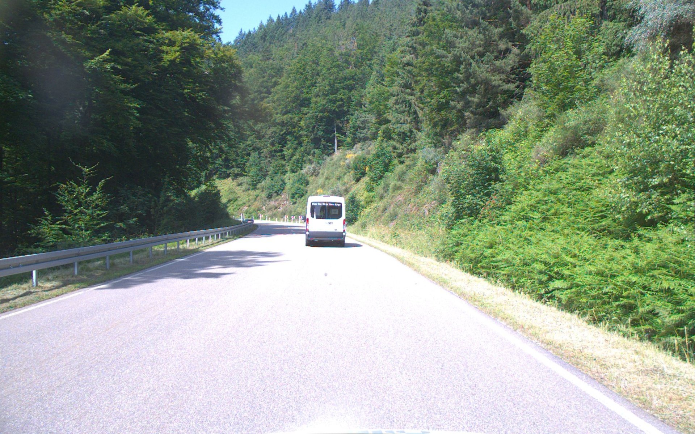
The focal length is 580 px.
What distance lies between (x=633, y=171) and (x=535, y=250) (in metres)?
3.17

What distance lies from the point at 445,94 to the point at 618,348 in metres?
45.8

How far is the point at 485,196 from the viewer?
22881 millimetres

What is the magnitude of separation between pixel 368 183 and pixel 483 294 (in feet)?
208

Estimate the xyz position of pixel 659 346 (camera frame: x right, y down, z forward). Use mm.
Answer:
(3881, 1606, 7403)

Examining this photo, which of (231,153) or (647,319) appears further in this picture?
(231,153)

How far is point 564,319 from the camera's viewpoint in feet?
29.3

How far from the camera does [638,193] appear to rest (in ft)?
38.1

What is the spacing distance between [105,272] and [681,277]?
1297 centimetres

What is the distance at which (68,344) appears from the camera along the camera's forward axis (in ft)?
22.9

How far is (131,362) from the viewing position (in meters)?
6.10

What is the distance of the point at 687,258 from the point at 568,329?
2.11 metres

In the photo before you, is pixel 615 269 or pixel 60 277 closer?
pixel 615 269

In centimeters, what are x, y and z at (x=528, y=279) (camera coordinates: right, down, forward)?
(403, 145, 1344)

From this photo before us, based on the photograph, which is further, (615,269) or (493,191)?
(493,191)

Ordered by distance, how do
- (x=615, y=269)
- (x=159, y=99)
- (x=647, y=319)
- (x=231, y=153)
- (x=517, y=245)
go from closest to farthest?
(x=647, y=319) → (x=615, y=269) → (x=517, y=245) → (x=159, y=99) → (x=231, y=153)

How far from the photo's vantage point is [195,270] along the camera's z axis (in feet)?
54.4

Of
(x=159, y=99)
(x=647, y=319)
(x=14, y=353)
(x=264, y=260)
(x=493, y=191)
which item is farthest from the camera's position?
(x=159, y=99)

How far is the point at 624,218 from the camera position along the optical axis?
38.1 feet

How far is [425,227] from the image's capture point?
111 ft

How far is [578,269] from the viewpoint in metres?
11.6

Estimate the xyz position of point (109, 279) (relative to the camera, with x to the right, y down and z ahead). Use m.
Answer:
(-5.94, 1.53, 14.26)

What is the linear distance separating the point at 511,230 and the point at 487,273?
101 inches
